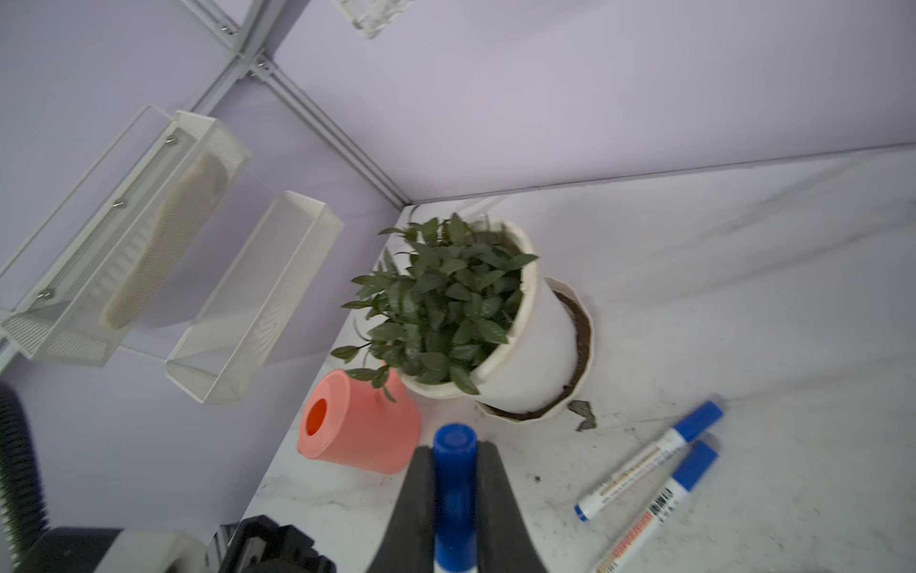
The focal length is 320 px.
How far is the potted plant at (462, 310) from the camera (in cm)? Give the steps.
Real size ≈ 14.6 cm
Edges: (446, 397), (479, 221)
Size in the image = √((479 − 446)² + (397 − 221)²) = 179 px
Distance = focal length × real size ÷ size in the image = 320 × 14.6 ÷ 179 = 26.1 cm
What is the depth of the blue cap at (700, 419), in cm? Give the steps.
Real size ≈ 3.4 cm
Edges: (681, 435), (717, 406)
Size in the image = √((717 − 681)² + (435 − 406)²) = 46 px
Distance = focal length × real size ÷ size in the image = 320 × 3.4 ÷ 46 = 23.7 cm
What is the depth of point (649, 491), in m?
0.256
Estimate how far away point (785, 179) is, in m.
0.298
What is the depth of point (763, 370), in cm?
24.7
